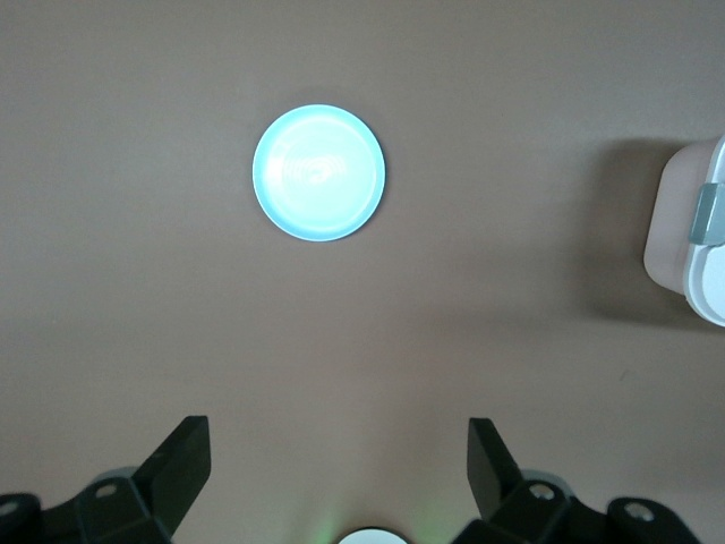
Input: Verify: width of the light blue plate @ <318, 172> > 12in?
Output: no
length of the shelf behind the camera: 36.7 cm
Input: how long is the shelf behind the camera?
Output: the shelf behind the camera is 36.7 cm long.
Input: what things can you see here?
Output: light blue plate, white container, black gripper fingers
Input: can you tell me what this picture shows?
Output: a light blue round plate sits on a plain greyish surface, with a white container with a blue-grey clip at the right edge and black gripper fingers at the bottom.
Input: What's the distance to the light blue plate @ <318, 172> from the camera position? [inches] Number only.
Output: 24.2
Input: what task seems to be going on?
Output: maybe reaching for a plate
